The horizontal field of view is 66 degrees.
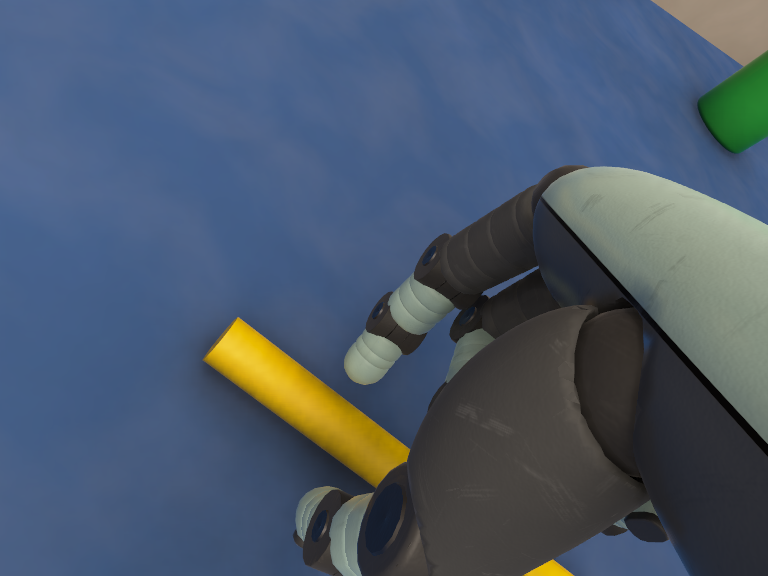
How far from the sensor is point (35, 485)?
0.457 ft

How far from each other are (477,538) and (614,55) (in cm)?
53.6

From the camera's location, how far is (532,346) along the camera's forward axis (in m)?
0.079

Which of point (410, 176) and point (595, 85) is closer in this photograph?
point (410, 176)

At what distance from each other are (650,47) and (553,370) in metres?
0.633

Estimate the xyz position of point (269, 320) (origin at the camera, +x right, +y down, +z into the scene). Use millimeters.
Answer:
(-38, 11, 197)

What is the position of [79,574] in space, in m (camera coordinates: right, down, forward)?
(-0.070, 0.066, 0.137)

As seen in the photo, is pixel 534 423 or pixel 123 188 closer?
pixel 534 423

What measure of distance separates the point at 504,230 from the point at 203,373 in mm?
98

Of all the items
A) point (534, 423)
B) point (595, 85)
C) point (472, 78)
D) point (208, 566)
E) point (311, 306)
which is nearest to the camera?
point (534, 423)

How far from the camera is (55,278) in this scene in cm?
16.3

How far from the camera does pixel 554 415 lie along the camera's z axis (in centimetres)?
7.4

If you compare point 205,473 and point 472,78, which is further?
point 472,78

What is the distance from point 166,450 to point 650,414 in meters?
0.133

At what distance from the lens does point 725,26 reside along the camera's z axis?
2.003 m

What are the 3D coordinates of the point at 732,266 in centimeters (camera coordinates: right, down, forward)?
(4.0, -0.2, 6.8)

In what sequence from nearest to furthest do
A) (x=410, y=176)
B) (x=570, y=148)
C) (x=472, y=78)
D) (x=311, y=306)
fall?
(x=311, y=306)
(x=410, y=176)
(x=472, y=78)
(x=570, y=148)

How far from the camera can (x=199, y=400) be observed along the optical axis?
171 mm

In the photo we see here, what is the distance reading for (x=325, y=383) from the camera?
198 mm

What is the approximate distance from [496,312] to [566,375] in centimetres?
8.2

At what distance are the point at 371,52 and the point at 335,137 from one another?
0.073 meters

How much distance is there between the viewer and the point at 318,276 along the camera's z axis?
0.217 metres

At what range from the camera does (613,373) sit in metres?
0.072
